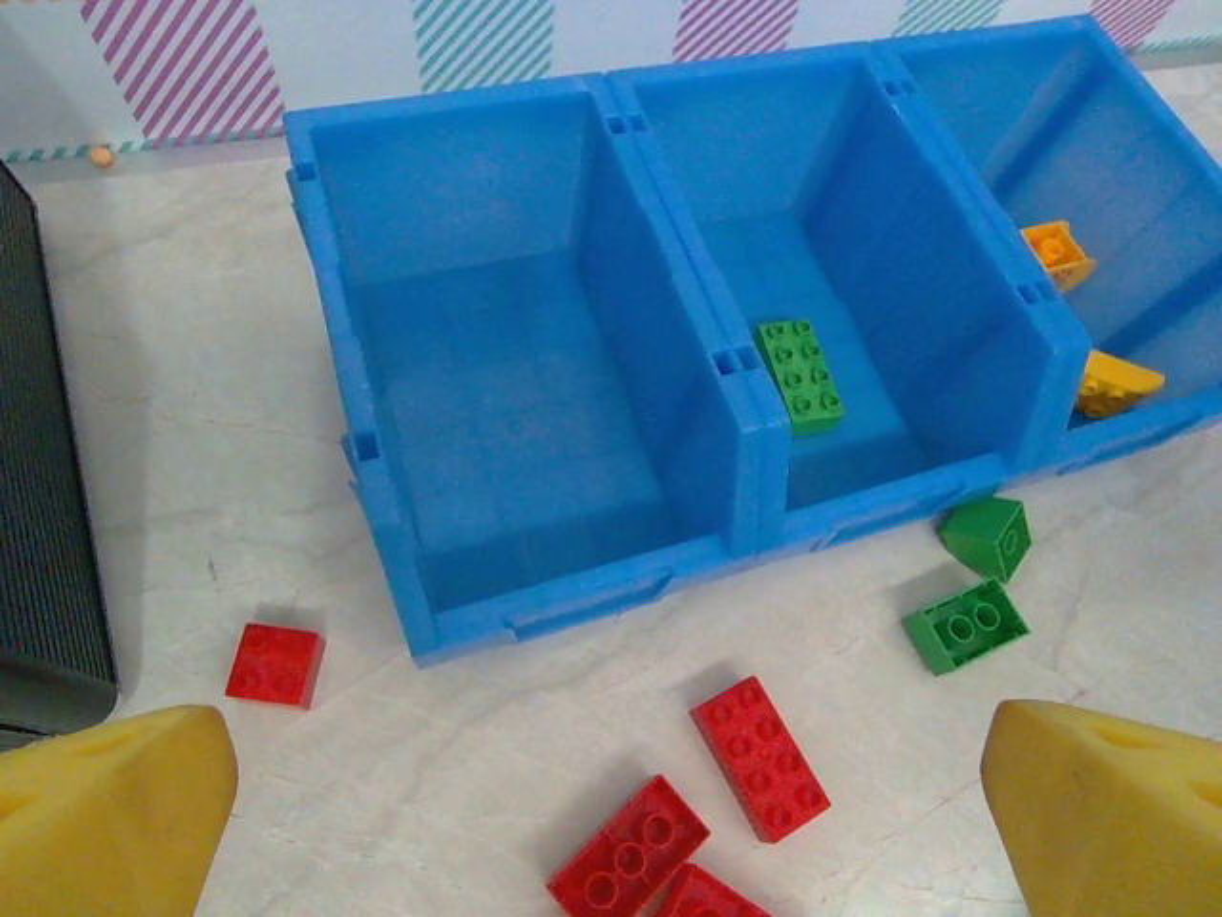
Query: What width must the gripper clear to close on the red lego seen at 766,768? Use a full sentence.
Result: For the red lego seen at 766,768, the width is 0.034 m.
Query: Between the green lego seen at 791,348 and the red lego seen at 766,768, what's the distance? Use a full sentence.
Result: The red lego seen at 766,768 lies at a distance from the green lego seen at 791,348 of about 0.222 m.
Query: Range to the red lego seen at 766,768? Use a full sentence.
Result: The depth of the red lego seen at 766,768 is 0.328 m.
